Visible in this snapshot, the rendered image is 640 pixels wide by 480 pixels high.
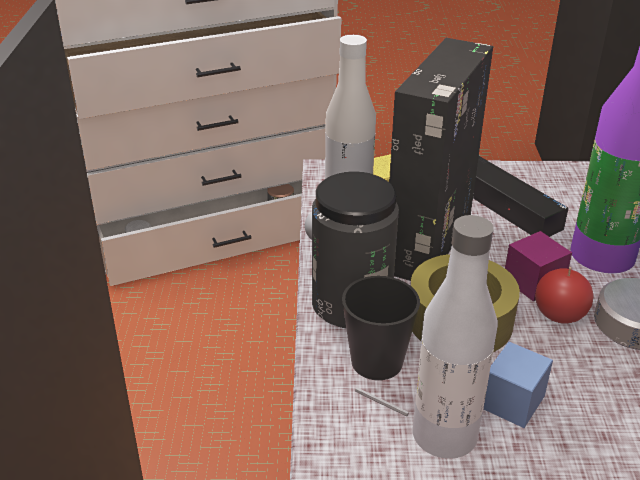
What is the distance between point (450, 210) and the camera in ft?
3.06

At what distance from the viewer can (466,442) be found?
726 millimetres

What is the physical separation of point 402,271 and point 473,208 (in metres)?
0.18

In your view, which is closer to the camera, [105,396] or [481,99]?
[481,99]

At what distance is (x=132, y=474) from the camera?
1501mm

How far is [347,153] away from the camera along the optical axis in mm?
975

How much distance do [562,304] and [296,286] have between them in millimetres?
1303

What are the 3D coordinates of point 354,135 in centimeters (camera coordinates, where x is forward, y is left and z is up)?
(96.1, -4.0, 12.2)

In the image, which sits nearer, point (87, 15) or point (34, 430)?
point (34, 430)

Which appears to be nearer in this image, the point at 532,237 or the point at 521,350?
the point at 521,350

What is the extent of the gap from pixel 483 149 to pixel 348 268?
198.2 cm

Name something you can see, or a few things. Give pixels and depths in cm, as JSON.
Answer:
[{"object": "bottle", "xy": [350, 114], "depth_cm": 95.0}, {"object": "box", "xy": [437, 148], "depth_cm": 83.2}]

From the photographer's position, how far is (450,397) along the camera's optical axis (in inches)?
27.13

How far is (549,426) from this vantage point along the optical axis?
764 millimetres

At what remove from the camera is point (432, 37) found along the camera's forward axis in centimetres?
349.8

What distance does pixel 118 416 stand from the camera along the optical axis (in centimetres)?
139.3

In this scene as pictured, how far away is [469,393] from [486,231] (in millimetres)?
152

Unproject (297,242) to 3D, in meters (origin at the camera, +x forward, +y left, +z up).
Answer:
(2.273, 0.062, -0.007)
